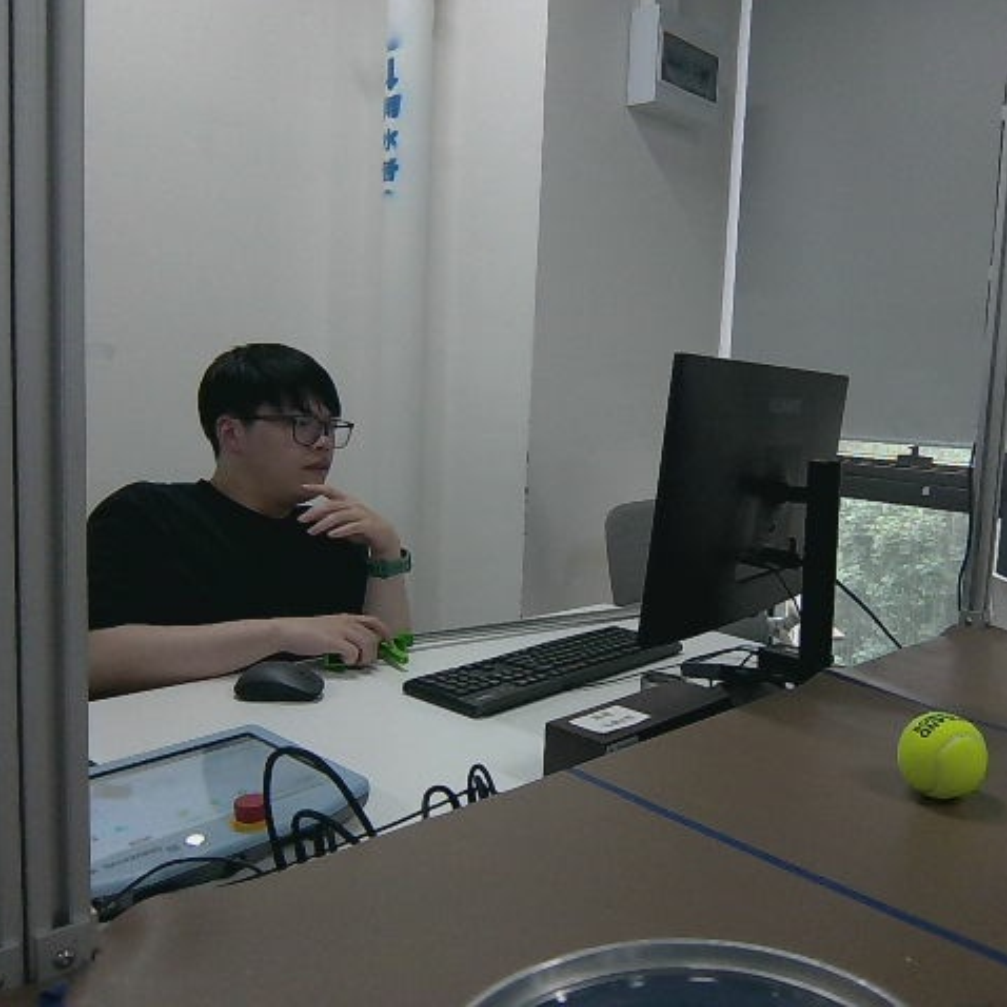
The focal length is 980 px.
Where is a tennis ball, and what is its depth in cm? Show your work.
Position in the image: (942, 748)
Opposite edges: (898, 755), (986, 755)
Size in pixels = 986 - 898 = 88 px
Actual size ~ 6.6 cm
Depth = focal length * actual size / size in pixels = 980 * 6.6 / 88 = 73.5 cm
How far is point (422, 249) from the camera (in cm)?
258.8
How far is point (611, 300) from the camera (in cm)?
260.8
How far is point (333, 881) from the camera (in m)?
0.598
